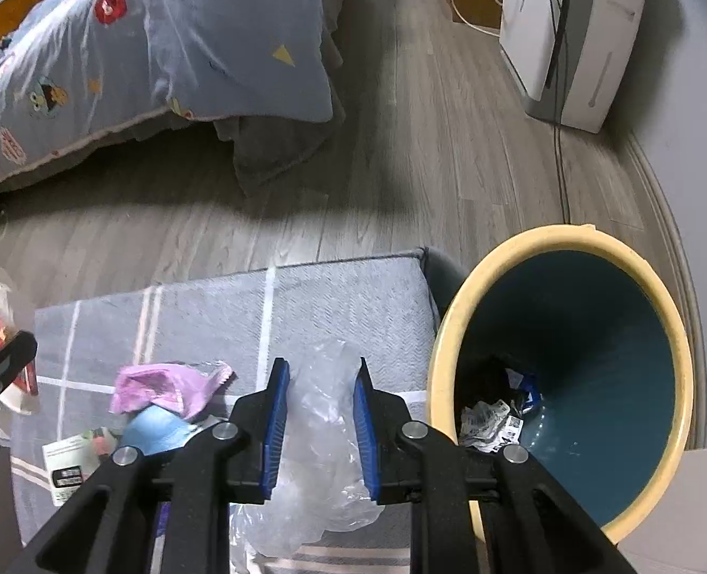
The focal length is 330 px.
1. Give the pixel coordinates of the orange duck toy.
This image doesn't seem to have an orange duck toy in it.
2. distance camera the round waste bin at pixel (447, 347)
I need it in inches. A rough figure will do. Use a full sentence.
The round waste bin at pixel (447, 347) sits 8 inches from the camera.
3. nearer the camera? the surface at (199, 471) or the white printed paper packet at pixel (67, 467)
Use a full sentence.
Of the two, the surface at (199, 471) and the white printed paper packet at pixel (67, 467), the one nearest the camera is the surface at (199, 471).
